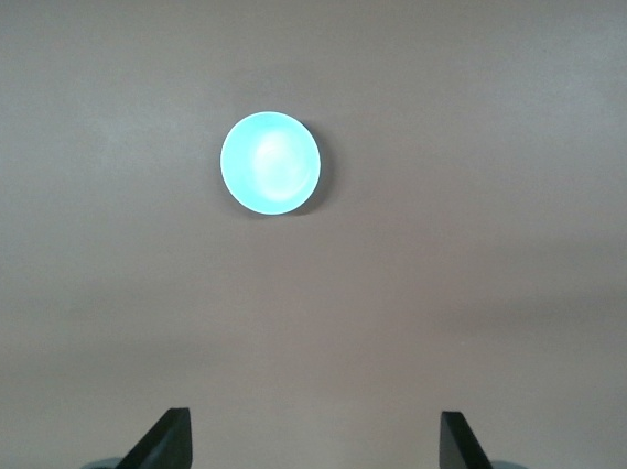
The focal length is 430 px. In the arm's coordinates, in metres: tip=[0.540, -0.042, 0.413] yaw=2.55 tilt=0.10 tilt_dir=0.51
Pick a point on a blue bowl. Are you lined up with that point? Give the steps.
Blue bowl: pixel (270, 156)
Going straight down, the gripper lands at: (349, 248)
Offset right in the image ≈ -0.100 m
Offset up in the image ≈ 0.120 m
Image right, in the arm's axes = (cos(yaw), sin(yaw)) = (cos(2.55), sin(2.55)) = (-0.830, 0.558)
Image up, in the arm's axes = (-sin(yaw), cos(yaw)) = (-0.558, -0.830)
Move = offset right * image right + offset up * image up = -0.100 * (-0.830, 0.558) + 0.120 * (-0.558, -0.830) = (0.016, -0.155) m
New position = tip + move = (0.540, -0.042) + (0.016, -0.155) = (0.556, -0.197) m
Length of the move = sqrt(0.016^2 + (-0.155)^2) = 0.156 m
Lined up (within 0.02 m)? 0.156 >= 0.02, so no
